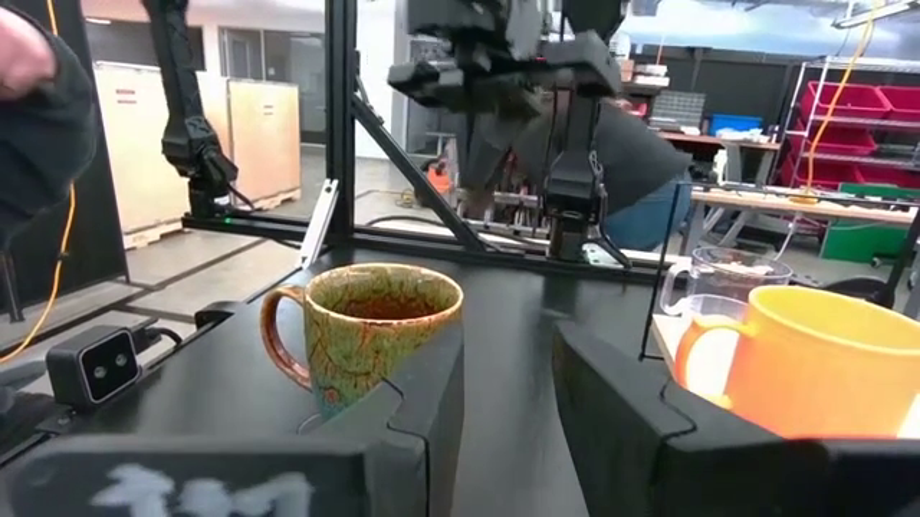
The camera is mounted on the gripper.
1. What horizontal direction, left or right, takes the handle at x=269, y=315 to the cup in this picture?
right
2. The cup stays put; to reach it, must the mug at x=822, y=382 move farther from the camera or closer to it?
farther
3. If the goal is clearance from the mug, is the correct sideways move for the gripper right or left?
left
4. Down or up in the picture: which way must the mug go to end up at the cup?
up
